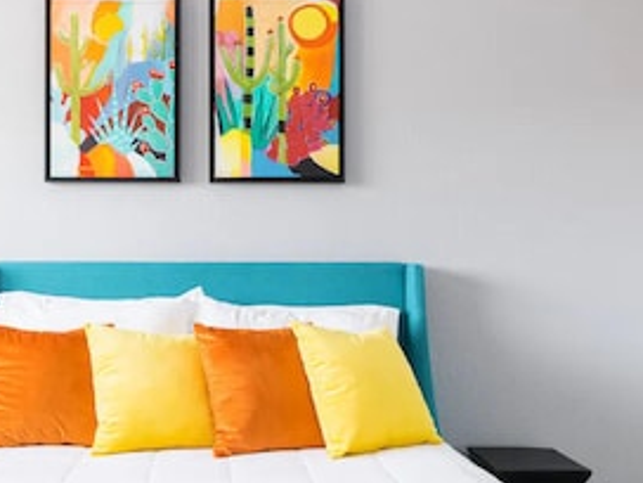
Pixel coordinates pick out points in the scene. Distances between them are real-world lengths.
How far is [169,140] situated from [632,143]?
1843 mm

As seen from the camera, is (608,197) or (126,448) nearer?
(126,448)

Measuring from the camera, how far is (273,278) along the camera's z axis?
325 cm

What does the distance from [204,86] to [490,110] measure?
114 centimetres

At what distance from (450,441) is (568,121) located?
4.44 feet

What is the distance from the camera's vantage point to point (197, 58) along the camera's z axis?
3.33 metres

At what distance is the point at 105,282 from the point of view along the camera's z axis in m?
3.15

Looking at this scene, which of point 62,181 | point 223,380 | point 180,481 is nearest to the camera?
point 180,481

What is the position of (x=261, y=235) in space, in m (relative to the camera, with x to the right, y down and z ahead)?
(-0.25, -0.02, 3.34)

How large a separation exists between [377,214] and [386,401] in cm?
99

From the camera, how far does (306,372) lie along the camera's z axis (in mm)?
2677

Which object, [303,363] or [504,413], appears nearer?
[303,363]

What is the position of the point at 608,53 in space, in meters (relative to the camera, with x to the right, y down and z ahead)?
(1.12, -0.74, 3.60)

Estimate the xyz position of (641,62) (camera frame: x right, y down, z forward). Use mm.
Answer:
(1247, -701, 3619)

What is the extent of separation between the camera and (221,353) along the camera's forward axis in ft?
8.60

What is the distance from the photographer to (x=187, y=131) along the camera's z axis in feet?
10.9

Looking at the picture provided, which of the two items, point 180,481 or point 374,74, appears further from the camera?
point 374,74

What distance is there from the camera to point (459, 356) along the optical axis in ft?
11.3

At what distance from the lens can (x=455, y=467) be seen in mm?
2447

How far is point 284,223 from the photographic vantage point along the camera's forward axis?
3.36 m

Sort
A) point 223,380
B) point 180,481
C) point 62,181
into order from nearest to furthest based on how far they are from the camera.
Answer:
point 180,481 < point 223,380 < point 62,181

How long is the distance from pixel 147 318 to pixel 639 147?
2.08 m

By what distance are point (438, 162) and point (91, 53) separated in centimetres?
144
